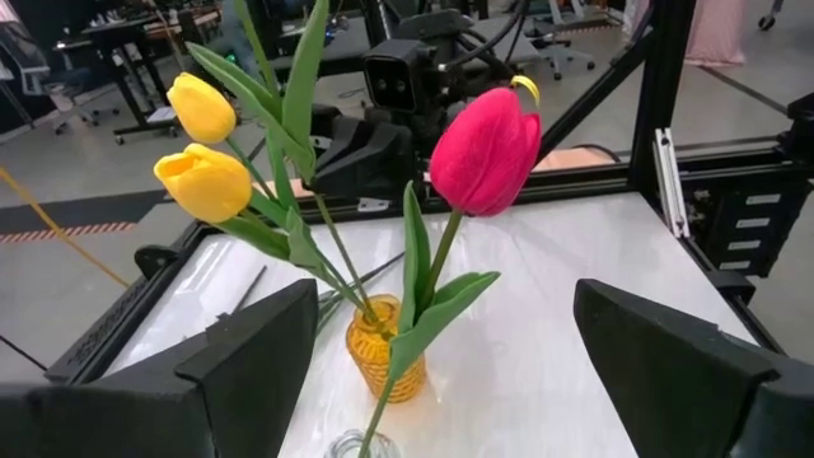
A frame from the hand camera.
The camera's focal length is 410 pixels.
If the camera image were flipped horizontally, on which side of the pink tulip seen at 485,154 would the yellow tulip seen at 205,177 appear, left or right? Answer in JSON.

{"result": "right"}

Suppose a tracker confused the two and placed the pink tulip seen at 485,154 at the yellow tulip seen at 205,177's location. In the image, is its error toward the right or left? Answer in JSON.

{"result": "left"}

